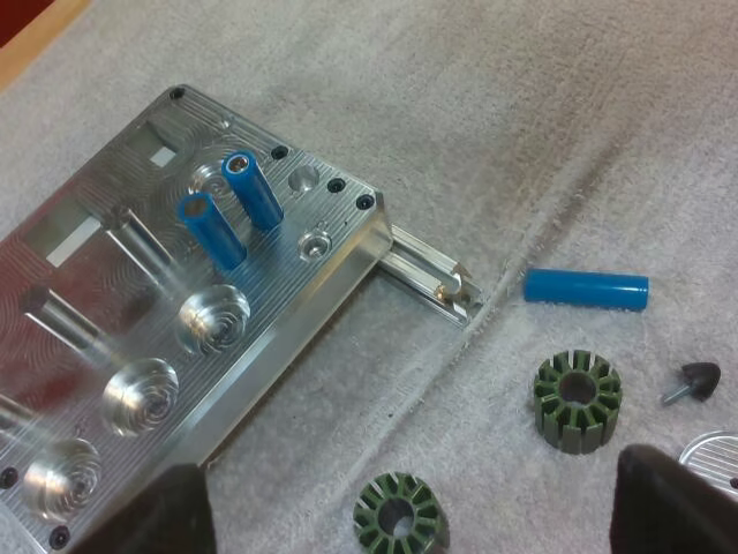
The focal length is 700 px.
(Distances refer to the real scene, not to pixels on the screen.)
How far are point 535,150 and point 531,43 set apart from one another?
0.317 feet

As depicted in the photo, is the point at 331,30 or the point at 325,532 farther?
the point at 331,30

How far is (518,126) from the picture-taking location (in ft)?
1.53

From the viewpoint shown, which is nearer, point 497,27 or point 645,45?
point 645,45

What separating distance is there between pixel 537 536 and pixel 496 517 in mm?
21

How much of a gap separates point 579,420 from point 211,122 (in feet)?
0.93

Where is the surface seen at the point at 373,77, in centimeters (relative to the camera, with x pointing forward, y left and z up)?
(51.3, 0.8, 15.4)

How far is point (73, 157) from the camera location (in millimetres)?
532

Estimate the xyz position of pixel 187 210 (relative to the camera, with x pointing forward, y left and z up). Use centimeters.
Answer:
(34.8, 9.7, 3.9)

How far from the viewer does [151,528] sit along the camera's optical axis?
0.08m

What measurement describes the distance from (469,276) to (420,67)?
186 mm

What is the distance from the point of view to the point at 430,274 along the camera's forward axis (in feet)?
1.32

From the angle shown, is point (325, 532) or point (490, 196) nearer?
point (325, 532)

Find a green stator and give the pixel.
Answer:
[400,515]

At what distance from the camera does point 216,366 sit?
1.165 feet

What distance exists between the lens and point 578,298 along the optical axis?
389mm

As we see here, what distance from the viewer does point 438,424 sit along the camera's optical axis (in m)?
0.38

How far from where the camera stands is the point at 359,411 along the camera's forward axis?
0.39 meters
